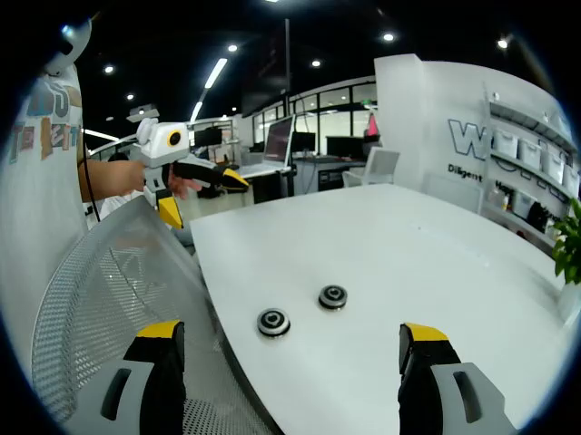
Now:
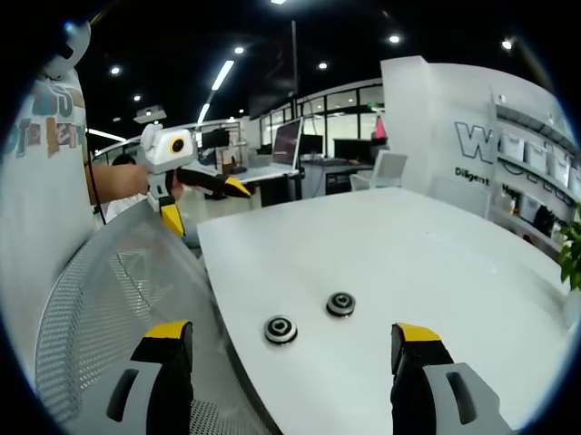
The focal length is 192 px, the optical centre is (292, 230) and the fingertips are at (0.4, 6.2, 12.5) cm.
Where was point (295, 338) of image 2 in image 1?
[288, 331]
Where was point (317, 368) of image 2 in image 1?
[310, 359]
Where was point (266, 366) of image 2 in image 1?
[260, 359]
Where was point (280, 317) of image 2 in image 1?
[273, 310]
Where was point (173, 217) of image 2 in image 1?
[171, 210]
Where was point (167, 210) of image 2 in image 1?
[164, 203]
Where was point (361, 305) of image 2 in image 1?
[353, 298]
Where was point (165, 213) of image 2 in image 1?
[162, 206]
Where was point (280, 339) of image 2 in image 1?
[273, 331]
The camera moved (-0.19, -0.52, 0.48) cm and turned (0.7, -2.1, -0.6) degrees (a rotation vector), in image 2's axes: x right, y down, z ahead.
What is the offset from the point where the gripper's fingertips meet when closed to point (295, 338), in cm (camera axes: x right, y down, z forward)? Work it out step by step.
Match in image 1: (288, 331)
Lens distortion: too large to triangulate
Depth ≈ 22.7 cm
Right of the camera ≈ 0.4 cm
Down from the camera ≈ 14.3 cm
From the fingertips = (right, down, depth) - fingertips = (0.4, 14.3, 22.7) - (0.4, 6.2, 12.5) = (0.0, 8.1, 10.2) cm
Would the fingertips close on that exact spot? no
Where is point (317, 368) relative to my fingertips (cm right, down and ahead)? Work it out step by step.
Match in image 1: (310, 359)
Lens distortion: too large to triangulate
Depth ≈ 18.4 cm
Right of the camera ≈ 2.9 cm
Down from the camera ≈ 16.3 cm
From the fingertips = (right, down, depth) - fingertips = (2.9, 16.3, 18.4) - (0.4, 6.2, 12.5) = (2.5, 10.1, 5.9) cm
Would the fingertips close on that exact spot? no
